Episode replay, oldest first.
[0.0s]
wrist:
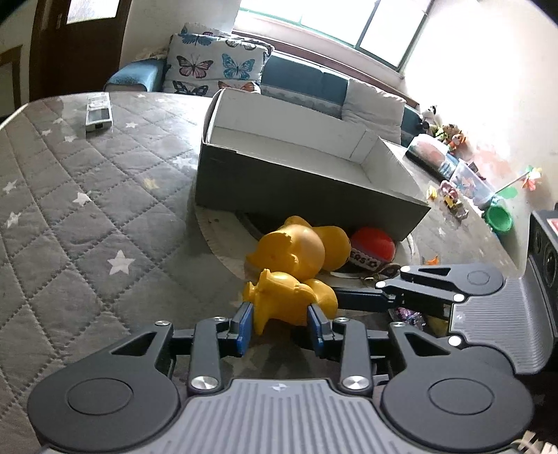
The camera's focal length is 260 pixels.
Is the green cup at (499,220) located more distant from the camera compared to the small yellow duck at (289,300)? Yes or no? yes
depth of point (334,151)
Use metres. 0.424 m
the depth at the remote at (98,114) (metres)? 0.294 m
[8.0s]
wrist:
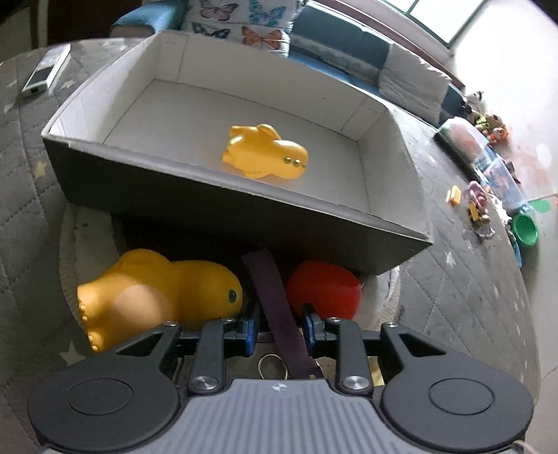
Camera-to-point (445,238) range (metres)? 0.305 m
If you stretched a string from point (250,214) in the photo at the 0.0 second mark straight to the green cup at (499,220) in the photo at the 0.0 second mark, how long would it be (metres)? 2.120 m
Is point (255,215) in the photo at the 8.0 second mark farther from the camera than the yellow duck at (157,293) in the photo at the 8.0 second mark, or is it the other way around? point (255,215) in the photo at the 8.0 second mark
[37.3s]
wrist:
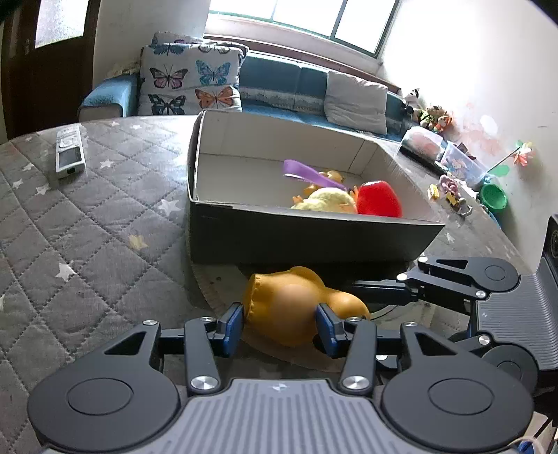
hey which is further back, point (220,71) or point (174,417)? point (220,71)
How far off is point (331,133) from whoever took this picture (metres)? 0.352 m
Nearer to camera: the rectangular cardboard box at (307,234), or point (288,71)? the rectangular cardboard box at (307,234)
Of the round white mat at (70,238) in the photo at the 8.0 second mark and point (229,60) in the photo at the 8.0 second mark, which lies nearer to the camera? the round white mat at (70,238) in the photo at the 8.0 second mark
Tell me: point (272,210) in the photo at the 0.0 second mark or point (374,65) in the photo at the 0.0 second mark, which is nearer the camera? point (272,210) in the photo at the 0.0 second mark
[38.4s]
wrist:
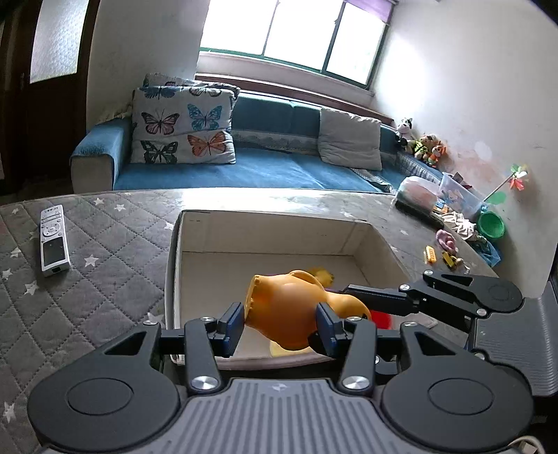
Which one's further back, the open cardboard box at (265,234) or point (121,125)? point (121,125)
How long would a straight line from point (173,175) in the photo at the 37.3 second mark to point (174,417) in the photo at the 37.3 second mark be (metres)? 0.308 m
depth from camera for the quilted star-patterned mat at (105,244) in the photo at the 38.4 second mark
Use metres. 0.311 m
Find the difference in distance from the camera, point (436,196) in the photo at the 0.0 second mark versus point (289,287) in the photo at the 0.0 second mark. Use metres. 0.357 m
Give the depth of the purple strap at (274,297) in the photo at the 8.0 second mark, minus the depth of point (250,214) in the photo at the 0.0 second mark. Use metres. -0.095 m
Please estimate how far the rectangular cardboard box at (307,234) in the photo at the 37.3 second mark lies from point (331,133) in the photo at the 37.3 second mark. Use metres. 0.215 m
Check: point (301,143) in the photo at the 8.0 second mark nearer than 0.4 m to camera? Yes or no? yes
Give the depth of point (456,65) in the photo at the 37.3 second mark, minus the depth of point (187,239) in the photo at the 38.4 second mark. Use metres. 1.230 m
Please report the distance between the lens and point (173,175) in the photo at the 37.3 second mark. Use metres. 0.302 m
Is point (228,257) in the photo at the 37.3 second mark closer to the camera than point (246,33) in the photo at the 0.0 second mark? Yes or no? yes
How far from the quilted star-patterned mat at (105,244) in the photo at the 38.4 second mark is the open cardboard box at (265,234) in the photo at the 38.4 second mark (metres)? 0.236 m
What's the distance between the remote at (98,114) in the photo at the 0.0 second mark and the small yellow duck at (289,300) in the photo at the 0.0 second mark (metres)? 0.407 m
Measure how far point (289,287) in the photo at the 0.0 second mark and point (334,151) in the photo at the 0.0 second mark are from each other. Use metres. 0.343 m
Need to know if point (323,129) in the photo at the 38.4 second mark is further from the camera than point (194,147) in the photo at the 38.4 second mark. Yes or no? yes
